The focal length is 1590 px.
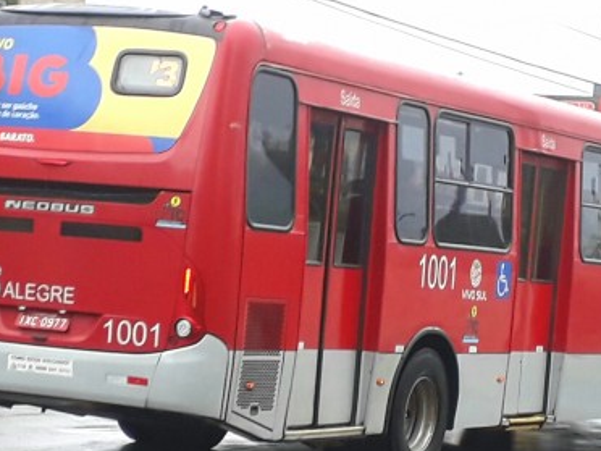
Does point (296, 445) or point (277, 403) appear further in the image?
point (296, 445)

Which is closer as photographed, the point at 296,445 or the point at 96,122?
the point at 96,122

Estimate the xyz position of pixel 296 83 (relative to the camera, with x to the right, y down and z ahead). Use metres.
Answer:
(-0.03, -0.98, 10.92)

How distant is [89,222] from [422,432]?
366 cm

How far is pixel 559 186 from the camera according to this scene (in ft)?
47.5

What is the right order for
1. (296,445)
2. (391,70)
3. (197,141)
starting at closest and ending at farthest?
(197,141) < (391,70) < (296,445)

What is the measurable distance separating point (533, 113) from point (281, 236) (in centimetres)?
397

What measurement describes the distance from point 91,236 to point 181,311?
0.81 metres

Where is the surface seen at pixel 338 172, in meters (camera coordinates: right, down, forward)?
(0.27, -0.38, 11.44)

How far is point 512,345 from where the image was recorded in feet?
45.1

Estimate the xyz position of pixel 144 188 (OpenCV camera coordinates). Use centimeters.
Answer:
(-100, -24, 1024)

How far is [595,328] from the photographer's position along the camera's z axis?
15.0m

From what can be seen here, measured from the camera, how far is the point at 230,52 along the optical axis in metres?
10.3

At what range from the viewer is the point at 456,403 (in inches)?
507

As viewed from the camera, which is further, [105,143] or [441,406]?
[441,406]

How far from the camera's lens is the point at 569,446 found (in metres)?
16.5

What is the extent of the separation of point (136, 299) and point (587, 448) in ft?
25.3

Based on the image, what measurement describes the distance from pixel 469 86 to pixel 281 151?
2.76 m

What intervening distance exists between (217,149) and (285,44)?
3.58ft

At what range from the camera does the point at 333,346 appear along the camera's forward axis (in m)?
11.4

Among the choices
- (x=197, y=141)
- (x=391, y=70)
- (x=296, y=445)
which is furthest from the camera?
(x=296, y=445)

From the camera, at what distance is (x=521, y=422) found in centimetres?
1395

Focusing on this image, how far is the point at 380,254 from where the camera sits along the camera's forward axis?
11816mm
